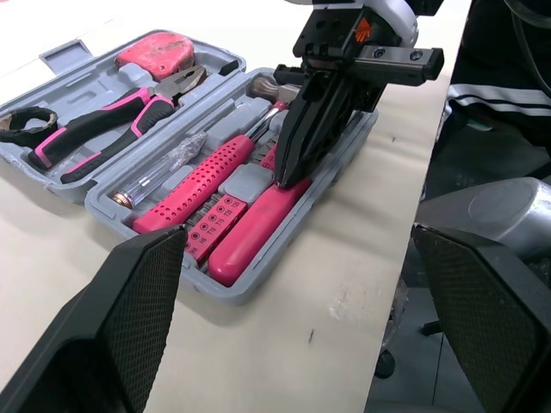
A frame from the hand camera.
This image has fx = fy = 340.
Which is the more distant of the smooth pink handle located at [255, 227] and the point at [158, 65]?
Answer: The point at [158, 65]
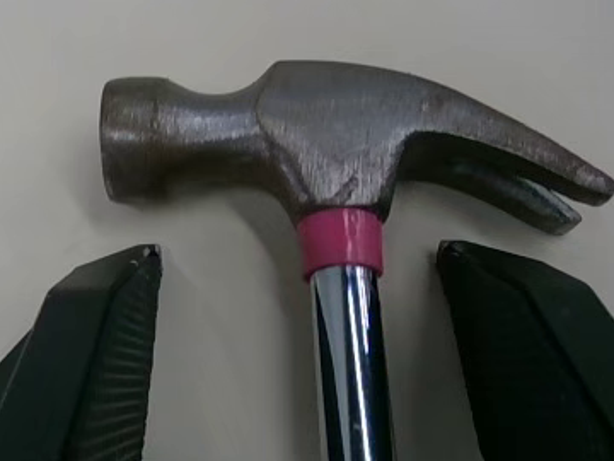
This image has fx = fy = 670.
Which is the more distant of the point at [553, 369] and the hammer located at [347, 140]?
Answer: The hammer located at [347, 140]
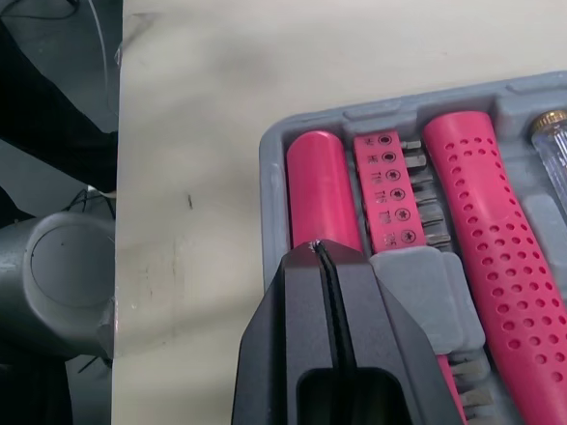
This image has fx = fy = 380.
Which is the more distant of the smooth pink tool handle located at [322, 189] and the point at [454, 339]?
Answer: The smooth pink tool handle located at [322, 189]
